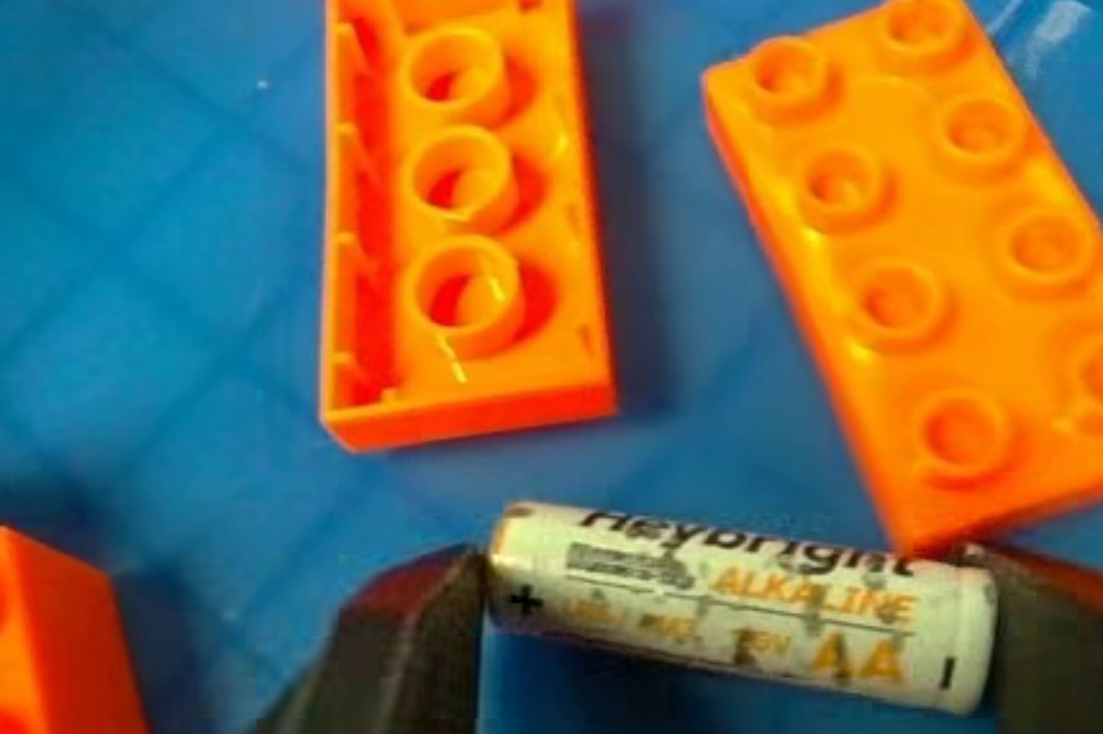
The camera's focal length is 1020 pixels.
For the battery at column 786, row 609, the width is 0.5 inches.
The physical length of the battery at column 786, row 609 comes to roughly 1.9 inches.
